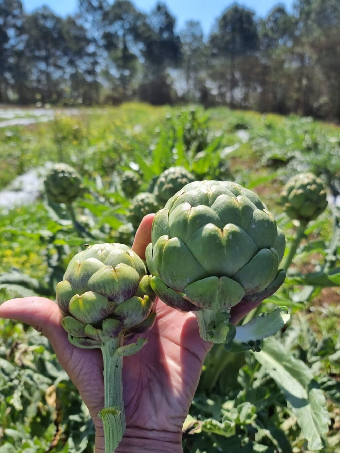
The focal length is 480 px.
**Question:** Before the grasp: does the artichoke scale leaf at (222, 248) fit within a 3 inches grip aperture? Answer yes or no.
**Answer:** Yes.

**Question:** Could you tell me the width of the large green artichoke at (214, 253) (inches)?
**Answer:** 3.8 inches.

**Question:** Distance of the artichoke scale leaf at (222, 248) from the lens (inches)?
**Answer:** 13.4 inches.

